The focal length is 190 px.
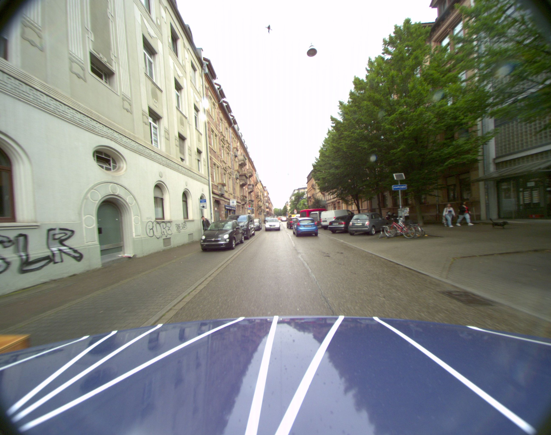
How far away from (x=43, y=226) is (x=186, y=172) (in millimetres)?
8978

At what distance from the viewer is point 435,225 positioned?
14.8 metres

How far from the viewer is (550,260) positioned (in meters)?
5.46

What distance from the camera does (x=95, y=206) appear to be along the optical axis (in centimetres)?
662

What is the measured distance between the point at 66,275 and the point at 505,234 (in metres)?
16.9

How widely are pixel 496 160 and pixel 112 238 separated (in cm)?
2151

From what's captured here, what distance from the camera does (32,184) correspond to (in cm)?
496

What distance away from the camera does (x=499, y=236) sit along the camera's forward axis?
8.75 meters

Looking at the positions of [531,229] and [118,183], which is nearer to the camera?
[118,183]

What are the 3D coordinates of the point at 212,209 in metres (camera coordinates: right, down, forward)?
(-5.93, -0.99, 17.97)

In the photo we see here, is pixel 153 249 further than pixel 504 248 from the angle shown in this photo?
Yes

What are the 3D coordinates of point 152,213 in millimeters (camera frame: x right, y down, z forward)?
(-6161, -311, 9640)

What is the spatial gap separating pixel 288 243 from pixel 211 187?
10194 millimetres

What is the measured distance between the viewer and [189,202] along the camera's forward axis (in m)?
13.9

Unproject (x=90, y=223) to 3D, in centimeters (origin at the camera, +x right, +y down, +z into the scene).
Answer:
(-616, 11, 641)

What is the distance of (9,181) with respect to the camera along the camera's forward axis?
471 cm

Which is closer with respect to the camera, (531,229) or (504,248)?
(504,248)

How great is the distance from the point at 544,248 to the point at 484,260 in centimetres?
253

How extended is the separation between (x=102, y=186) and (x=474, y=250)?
44.3 feet

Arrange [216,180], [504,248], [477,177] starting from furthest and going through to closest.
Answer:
[216,180]
[477,177]
[504,248]

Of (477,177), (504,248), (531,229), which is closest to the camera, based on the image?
(504,248)

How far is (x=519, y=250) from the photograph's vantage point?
642cm

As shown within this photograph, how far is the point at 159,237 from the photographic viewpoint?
9897 mm
